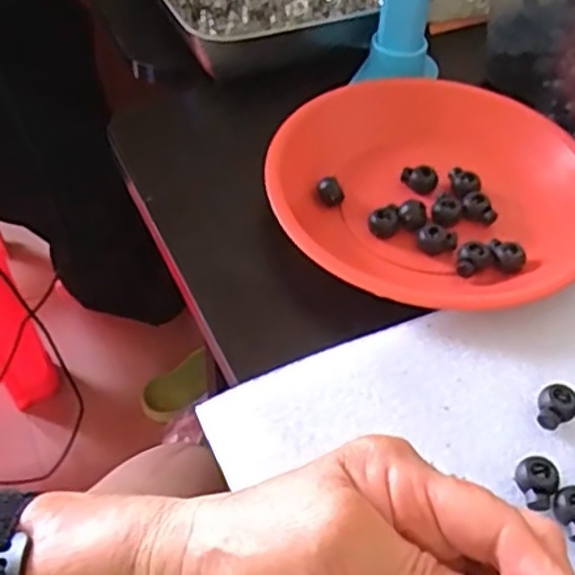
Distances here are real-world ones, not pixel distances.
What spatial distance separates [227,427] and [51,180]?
63.1 cm

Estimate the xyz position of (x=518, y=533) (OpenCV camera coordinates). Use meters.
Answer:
(0.075, 0.080, 0.242)

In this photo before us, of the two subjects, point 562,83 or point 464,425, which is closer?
point 464,425

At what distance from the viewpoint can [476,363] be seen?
1.209 feet

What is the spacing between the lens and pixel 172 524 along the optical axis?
0.273 metres

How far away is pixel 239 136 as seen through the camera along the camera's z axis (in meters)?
0.574

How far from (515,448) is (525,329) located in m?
0.069

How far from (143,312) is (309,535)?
93.9cm

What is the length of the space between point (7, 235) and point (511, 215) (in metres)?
1.181

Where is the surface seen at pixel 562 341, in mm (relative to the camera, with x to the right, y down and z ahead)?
(139, 27, 375)

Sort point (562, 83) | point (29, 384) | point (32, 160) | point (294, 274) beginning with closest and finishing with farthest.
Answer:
point (562, 83)
point (294, 274)
point (32, 160)
point (29, 384)

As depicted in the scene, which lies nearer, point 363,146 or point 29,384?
point 363,146

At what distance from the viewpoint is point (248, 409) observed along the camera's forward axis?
1.126 feet

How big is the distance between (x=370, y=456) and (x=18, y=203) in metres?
0.745

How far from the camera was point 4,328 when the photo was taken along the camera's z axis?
1.062 metres

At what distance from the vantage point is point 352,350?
1.207 ft

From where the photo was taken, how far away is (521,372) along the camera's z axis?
1.195 ft

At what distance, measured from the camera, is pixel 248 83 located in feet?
1.768

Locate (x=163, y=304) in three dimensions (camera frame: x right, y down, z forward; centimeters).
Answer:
(-19.1, 2.6, 114.2)

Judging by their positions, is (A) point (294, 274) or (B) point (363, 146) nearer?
(B) point (363, 146)

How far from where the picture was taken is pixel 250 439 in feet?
1.108

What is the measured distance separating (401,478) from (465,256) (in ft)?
0.623

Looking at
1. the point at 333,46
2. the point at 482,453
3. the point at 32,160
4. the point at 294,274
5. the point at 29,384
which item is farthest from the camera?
the point at 29,384
